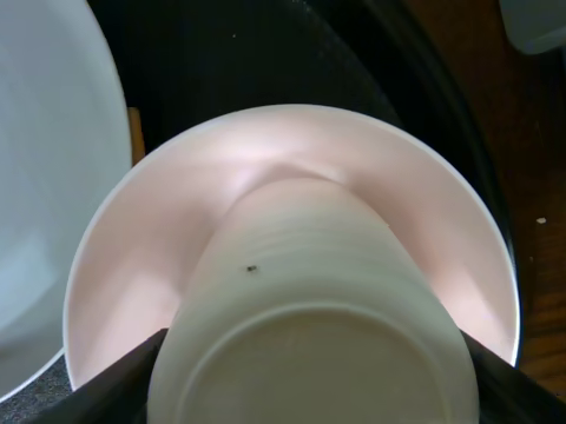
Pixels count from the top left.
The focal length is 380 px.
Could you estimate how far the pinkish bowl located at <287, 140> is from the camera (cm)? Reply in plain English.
The camera depth at the pinkish bowl located at <287, 140> is 10.8 cm.
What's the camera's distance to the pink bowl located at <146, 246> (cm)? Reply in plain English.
In this image, the depth of the pink bowl located at <146, 246> is roughly 11.8 cm.
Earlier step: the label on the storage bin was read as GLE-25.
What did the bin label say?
GLE-25
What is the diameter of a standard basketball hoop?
18 inches (about 46 cm)
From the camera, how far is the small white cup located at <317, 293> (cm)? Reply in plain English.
In this image, the depth of the small white cup located at <317, 293> is roughly 6.5 cm.
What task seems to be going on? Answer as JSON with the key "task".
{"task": "placing a pale cup-like object in or taking it out of a pink bowl"}
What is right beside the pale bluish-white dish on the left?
a pink bowl
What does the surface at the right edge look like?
dark brown wood
